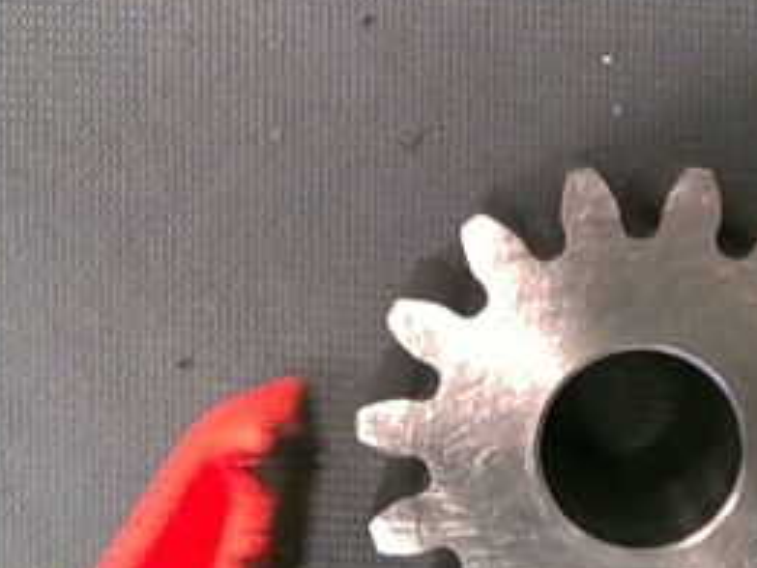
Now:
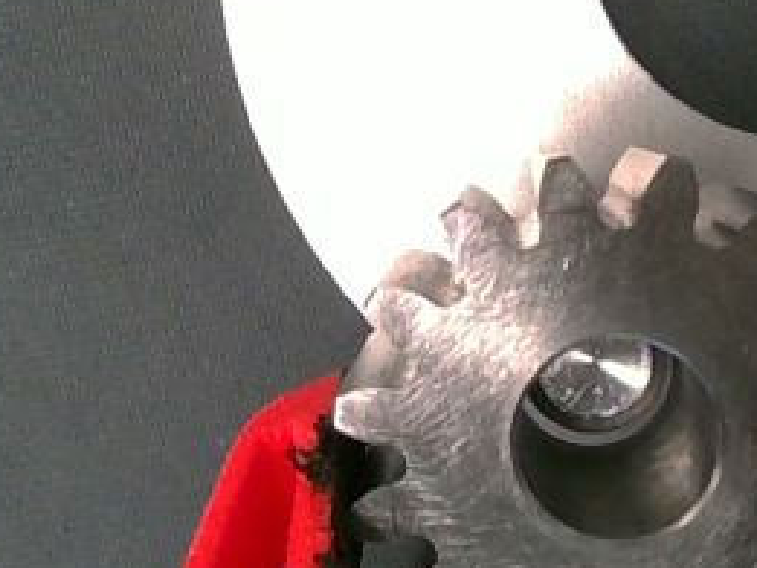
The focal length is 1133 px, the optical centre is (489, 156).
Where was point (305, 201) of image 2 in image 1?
out of view
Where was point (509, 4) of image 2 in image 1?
out of view
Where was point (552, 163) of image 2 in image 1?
moved
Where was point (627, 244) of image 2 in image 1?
moved
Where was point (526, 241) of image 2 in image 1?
moved
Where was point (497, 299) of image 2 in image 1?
moved
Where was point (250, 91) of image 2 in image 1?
out of view
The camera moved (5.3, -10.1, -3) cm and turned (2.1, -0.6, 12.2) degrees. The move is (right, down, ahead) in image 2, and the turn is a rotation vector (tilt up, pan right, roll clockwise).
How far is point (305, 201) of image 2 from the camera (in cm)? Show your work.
Match in image 1: out of view, so can't triangulate
Depth by eye ~ 13.0 cm
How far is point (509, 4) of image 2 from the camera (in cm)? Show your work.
Match in image 1: out of view, so can't triangulate
Depth by eye ~ 13.0 cm
